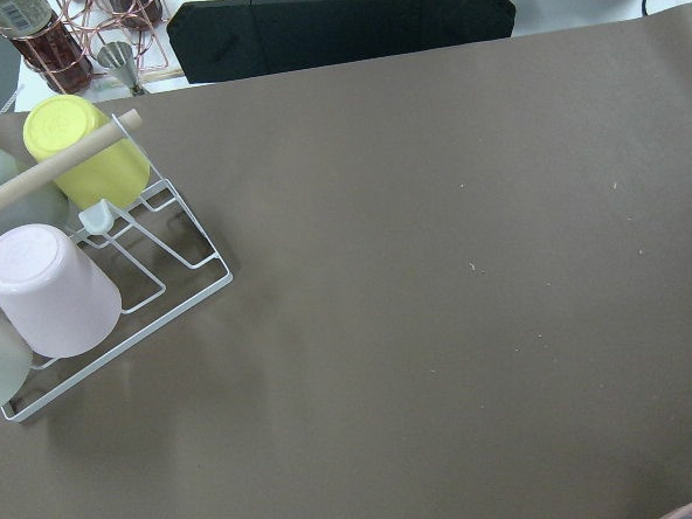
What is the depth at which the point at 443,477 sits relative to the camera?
17.28 inches

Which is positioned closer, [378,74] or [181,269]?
[181,269]

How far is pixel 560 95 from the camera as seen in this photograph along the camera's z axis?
1.876ft

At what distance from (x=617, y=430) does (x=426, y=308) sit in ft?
0.61

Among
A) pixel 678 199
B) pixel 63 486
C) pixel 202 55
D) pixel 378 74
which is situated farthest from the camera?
pixel 202 55

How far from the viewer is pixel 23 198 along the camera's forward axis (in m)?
0.41

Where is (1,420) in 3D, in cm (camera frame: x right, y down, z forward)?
(-30.5, 14.2, 47.9)

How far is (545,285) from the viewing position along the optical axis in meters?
0.49

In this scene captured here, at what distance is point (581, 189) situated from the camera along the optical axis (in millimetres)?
529

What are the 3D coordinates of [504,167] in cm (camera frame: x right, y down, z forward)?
(15.8, -9.2, 54.3)

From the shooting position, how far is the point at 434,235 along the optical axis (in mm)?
521

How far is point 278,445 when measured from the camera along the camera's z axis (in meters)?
0.46

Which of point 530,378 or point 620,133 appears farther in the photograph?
point 620,133

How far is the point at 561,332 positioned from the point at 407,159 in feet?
0.73

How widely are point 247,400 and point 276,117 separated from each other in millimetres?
297

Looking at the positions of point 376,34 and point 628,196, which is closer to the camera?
point 628,196

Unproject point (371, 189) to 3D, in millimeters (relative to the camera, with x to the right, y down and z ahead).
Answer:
(25, -70, 544)

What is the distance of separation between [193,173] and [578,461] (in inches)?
17.53

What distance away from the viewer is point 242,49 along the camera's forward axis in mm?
641

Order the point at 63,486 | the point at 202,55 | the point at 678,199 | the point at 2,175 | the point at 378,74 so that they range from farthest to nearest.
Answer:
1. the point at 202,55
2. the point at 378,74
3. the point at 678,199
4. the point at 63,486
5. the point at 2,175

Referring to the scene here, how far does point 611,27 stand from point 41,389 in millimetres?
690

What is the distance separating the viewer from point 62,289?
1.194ft

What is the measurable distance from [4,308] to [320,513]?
0.28 metres
